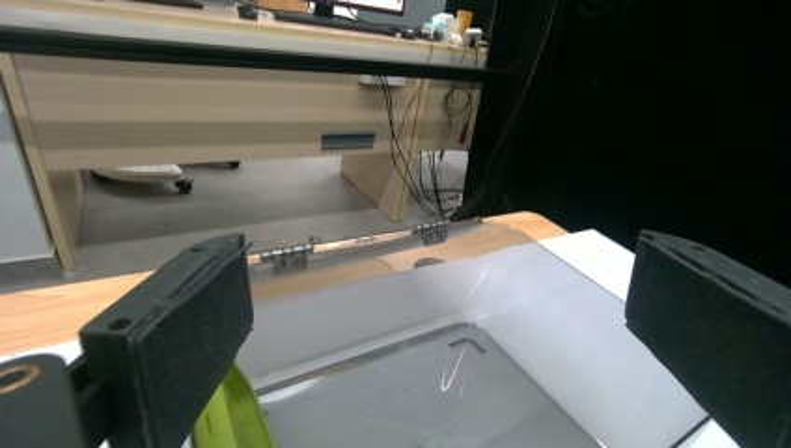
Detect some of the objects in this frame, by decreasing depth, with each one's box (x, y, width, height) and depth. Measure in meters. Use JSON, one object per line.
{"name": "office chair", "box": [91, 161, 150, 33], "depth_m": 1.643}
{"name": "black cable", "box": [381, 77, 54, 136], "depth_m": 1.591}
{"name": "black keyboard", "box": [272, 11, 124, 24], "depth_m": 1.486}
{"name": "black curtain", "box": [466, 0, 325, 286], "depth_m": 1.222}
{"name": "wooden desk", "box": [0, 0, 483, 271], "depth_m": 1.048}
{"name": "wooden desk", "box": [0, 213, 565, 142], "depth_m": 0.311}

